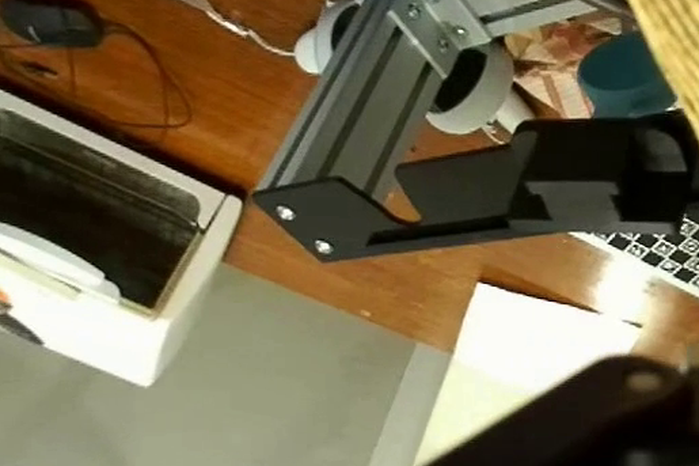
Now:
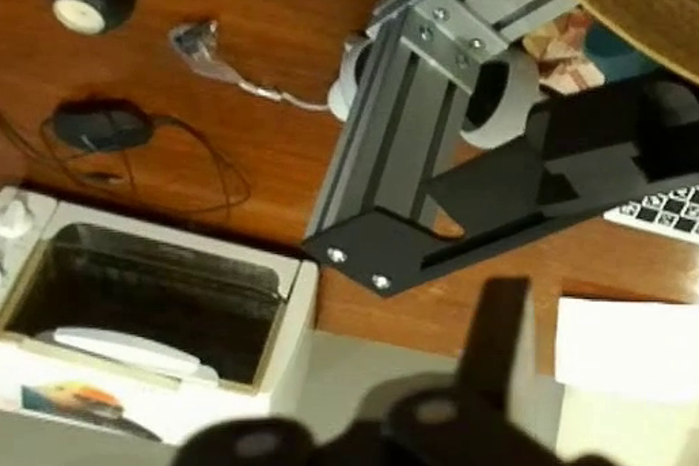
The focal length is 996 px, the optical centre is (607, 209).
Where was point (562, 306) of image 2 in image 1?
[478, 290]
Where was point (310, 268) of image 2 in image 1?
[234, 203]
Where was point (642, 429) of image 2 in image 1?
hidden
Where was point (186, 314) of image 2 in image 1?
[92, 222]
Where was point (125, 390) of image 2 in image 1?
[19, 289]
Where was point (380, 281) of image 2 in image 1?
[322, 247]
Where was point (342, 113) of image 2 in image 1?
[309, 67]
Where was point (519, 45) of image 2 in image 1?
[500, 41]
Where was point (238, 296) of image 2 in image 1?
[153, 216]
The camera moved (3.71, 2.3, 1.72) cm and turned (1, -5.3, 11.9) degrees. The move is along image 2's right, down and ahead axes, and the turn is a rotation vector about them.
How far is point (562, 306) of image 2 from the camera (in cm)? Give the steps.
Match in image 1: (478, 290)
Lens distortion: small
Without the rotation = (478, 290) rotated by (-1, 5.3, -11.9) degrees = (591, 322)
Shift in x = 591 − 562 = 29 px
Pixels from centre = 591 − 607 = -16 px
Depth = (focal length × move right − pixels from centre × move ahead) ÷ shift = (996 × 3.71 − (-16) × 1.72) ÷ 29 = (3695.16 − (-27.52)) ÷ 29 = 3722.68 ÷ 29 = 128.4 cm
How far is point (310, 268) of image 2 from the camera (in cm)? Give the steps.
Match in image 1: (234, 203)
Lens distortion: small
Without the rotation = (234, 203) rotated by (-1, 5.3, -11.9) degrees = (343, 286)
Shift in x = 343 − 310 = 33 px
Pixels from centre = 343 − 607 = -264 px
Depth = (focal length × move right − pixels from centre × move ahead) ÷ shift = (996 × 3.71 − (-264) × 1.72) ÷ 33 = (3695.16 − (-454.08)) ÷ 33 = 4149.24 ÷ 33 = 125.7 cm
